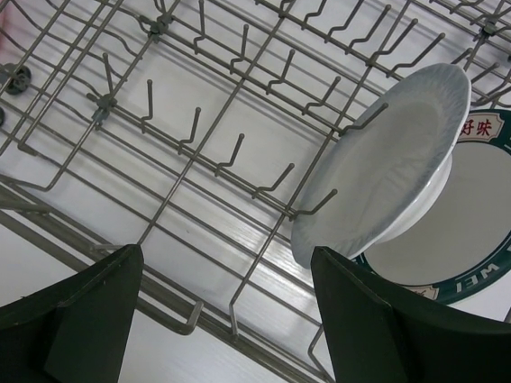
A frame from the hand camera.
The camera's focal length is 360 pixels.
how much left or right till im lined up with the white plate seen at (386, 163)
I need it in inches. No need to be exact.
Answer:
right: 5 inches
Current distance from fingertips to the teal-rimmed plate seen at (467, 254)? I need it in inches. No need to be exact.
Answer:
7 inches
How much further along its pointing direction must the tool tip go to reach the level of the white plate seen at (386, 163)? I need it in inches. No need to be exact.
Answer:
4 inches
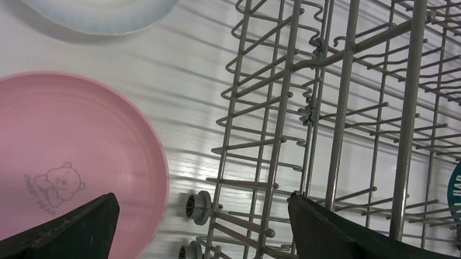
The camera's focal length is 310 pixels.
how much left or right till im lined up with the pink plate seen at (50, 170)
I need it in inches. No need to be exact.
Answer:
left: 6 inches
How much further along its pointing direction must the tool tip go to reach the level of the pink plate seen at (50, 170)? I need it in inches. No need to be exact.
Answer:
4 inches
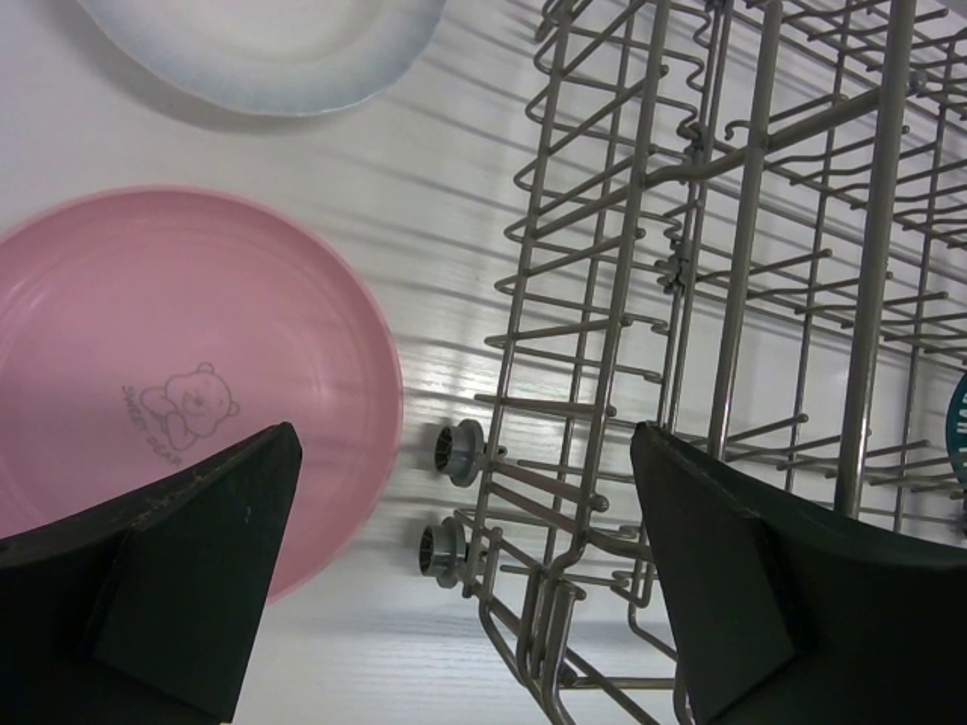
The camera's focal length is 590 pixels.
how much left or right till im lined up with the pink plate seen at (168, 378)
I need it in inches. No need to be exact.
Answer:
left: 6 inches
How much further along its pointing direction must the tool tip go to reach the level of the pink plate seen at (168, 378)? I need it in inches. No need to be exact.
Answer:
4 inches
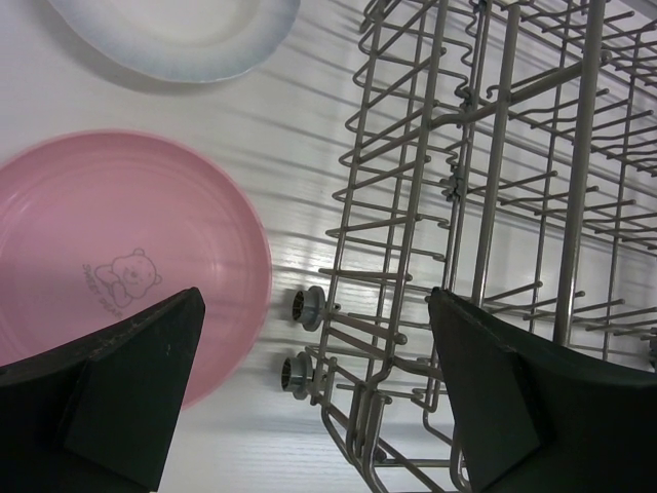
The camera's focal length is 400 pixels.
how much left or right till im lined up with the pink plate seen at (113, 257)
I need it in inches. No need to be exact.
Answer:
left: 6 inches
How much further along its pointing direction must the tool tip go to reach the level of the pink plate seen at (113, 257)? I need it in inches. No need to be exact.
Answer:
4 inches
